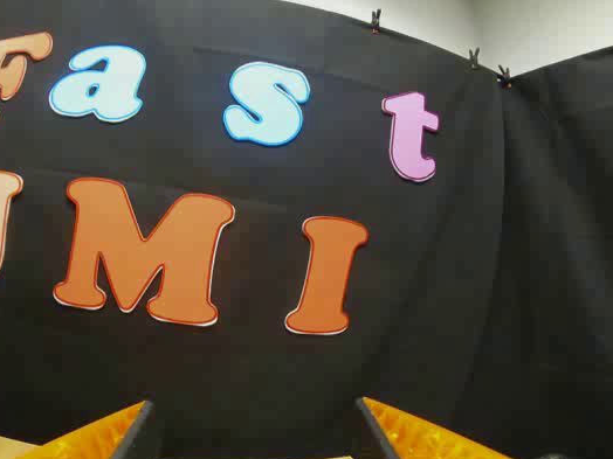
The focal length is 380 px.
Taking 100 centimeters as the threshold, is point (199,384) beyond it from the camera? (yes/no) No
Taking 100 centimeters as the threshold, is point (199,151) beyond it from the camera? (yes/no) No
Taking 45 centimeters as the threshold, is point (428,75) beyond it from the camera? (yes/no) Yes
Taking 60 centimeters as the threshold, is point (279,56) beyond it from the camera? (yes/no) Yes
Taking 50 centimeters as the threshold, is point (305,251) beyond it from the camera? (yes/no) Yes
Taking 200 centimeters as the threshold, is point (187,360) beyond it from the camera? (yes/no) No
